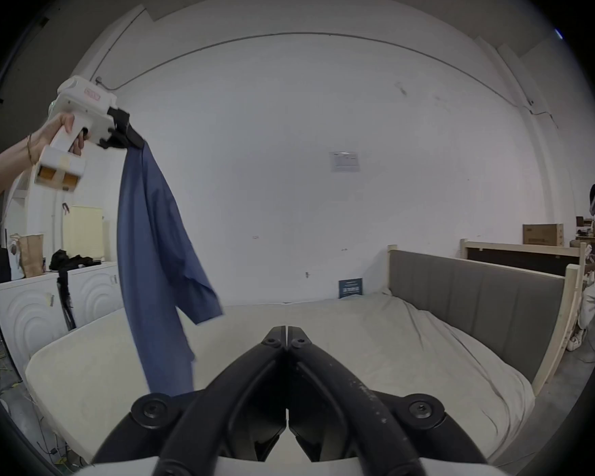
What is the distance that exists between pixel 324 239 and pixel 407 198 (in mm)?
744

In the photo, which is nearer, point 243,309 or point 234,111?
point 243,309

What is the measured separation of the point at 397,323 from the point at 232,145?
153.3 centimetres

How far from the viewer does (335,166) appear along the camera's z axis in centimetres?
131.5

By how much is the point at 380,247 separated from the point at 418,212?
445 millimetres

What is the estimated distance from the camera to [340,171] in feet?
4.32

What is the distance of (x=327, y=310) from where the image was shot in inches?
41.41

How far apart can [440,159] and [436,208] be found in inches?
18.41

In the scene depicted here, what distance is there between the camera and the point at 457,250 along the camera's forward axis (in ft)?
4.41

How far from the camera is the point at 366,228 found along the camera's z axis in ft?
4.34

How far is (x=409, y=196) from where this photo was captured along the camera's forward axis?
4.367 feet

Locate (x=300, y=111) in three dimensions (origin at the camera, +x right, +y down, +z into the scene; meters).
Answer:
(0.031, -0.980, 1.300)

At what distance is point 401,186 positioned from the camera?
1.33 meters

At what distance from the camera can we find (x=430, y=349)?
0.50 meters

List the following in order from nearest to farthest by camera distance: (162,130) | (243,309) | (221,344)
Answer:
(221,344), (243,309), (162,130)

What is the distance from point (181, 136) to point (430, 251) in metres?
2.25

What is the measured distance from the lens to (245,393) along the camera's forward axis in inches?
2.02

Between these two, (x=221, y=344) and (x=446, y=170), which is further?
(x=446, y=170)

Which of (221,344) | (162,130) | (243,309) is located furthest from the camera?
(162,130)

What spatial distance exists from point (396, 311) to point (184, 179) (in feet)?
5.45

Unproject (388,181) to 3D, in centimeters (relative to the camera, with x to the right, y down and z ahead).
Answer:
(68.7, -43.0, 132.6)

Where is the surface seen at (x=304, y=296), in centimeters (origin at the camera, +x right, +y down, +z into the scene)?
(4.9, 41.0, 130.7)

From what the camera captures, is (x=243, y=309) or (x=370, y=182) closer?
(x=243, y=309)
